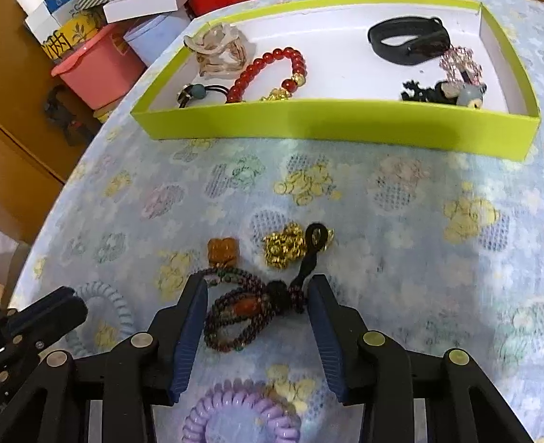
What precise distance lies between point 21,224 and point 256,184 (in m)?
1.21

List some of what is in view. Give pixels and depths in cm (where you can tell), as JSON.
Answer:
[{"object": "purple coil tie", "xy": [240, 434]}, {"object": "dark beaded bracelet", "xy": [248, 315]}, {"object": "green tray", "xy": [334, 126], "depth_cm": 15.3}]

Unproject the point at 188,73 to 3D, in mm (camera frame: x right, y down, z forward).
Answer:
(-81, -145, 254)

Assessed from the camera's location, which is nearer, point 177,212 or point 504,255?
point 504,255

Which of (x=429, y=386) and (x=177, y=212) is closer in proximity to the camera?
(x=429, y=386)

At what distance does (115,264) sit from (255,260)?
0.335 ft

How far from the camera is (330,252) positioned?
13.5 cm

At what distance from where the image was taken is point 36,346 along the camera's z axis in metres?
0.11

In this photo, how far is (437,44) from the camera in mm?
157

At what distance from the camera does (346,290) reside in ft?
0.41

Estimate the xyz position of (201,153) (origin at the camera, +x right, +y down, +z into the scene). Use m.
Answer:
(-0.050, -0.048, 0.200)

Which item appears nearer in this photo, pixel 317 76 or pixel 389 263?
pixel 389 263

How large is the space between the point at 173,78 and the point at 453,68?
9.39 inches

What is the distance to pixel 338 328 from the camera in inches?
3.42

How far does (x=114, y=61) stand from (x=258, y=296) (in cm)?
82.6

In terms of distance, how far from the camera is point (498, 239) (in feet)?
0.35

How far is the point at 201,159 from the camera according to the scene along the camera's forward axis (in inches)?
7.66

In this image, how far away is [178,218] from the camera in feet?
0.58
